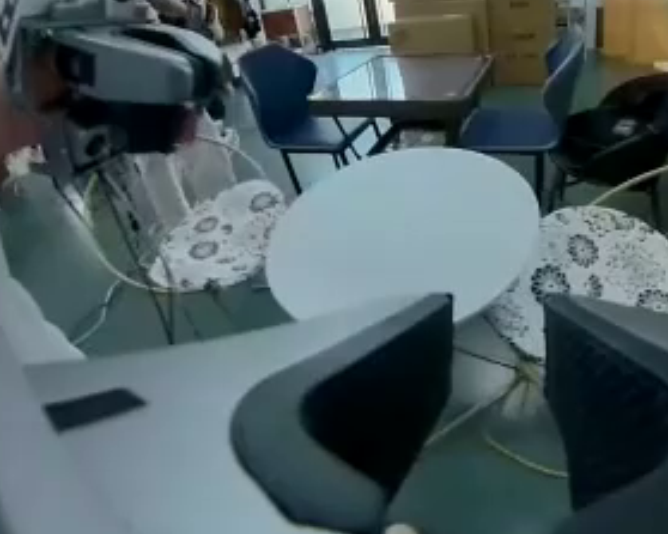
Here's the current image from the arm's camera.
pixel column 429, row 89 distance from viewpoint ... 1183 mm
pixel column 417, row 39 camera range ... 2563 mm
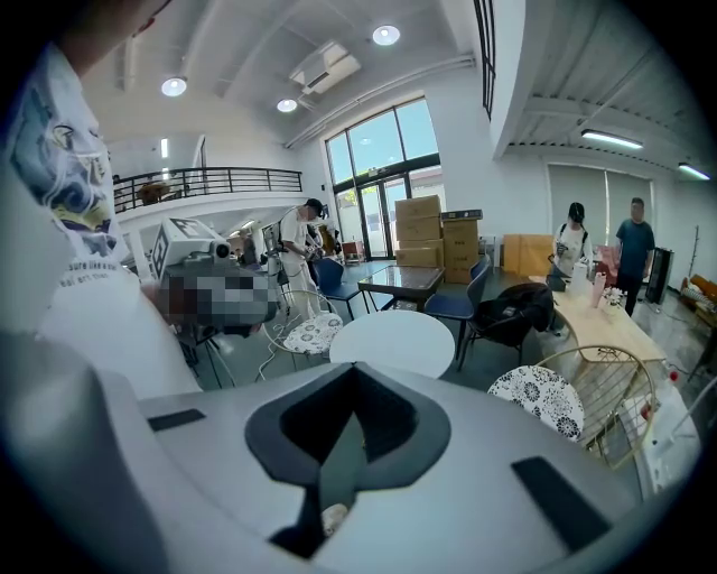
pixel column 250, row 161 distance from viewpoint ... 4253 mm
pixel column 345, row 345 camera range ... 675 mm
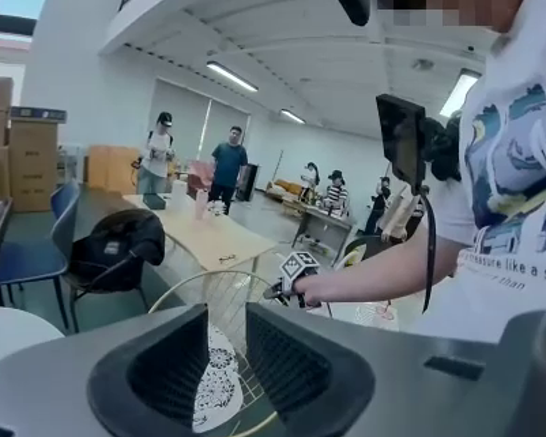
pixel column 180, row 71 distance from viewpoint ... 3726 mm
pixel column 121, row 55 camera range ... 2568 mm
